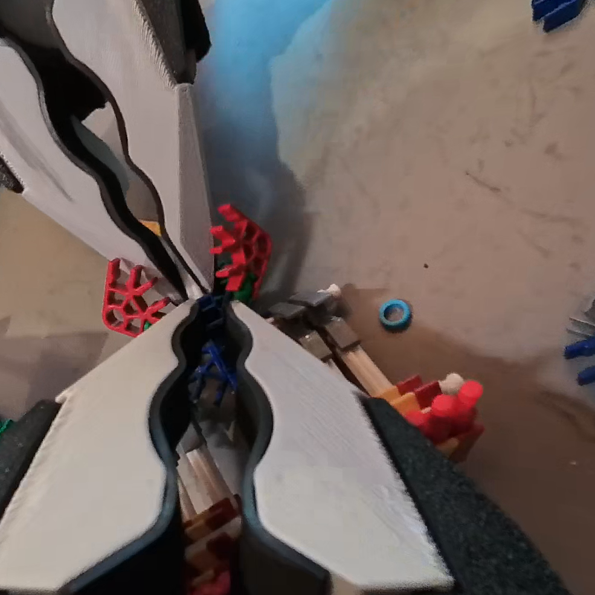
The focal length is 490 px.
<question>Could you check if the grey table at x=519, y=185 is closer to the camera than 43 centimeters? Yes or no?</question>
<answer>yes</answer>
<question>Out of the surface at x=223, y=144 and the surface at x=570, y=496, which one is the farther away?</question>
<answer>the surface at x=223, y=144</answer>
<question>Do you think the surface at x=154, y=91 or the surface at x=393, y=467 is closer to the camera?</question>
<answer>the surface at x=393, y=467</answer>
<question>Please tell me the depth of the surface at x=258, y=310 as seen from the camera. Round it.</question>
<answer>18 centimeters</answer>
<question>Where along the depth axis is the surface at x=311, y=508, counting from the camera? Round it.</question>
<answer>7 centimeters</answer>
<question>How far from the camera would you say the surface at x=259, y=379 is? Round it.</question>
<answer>10 centimeters</answer>
